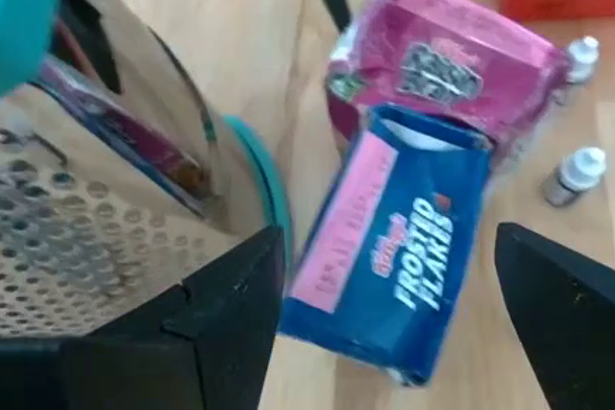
Verify: width of the bottle at (x=574, y=177) > 30 mm?
a) No
b) Yes
Answer: a
How far does the camera sit from the bottle at (x=574, y=177)?
a) 217 mm
b) 121 mm
Answer: a
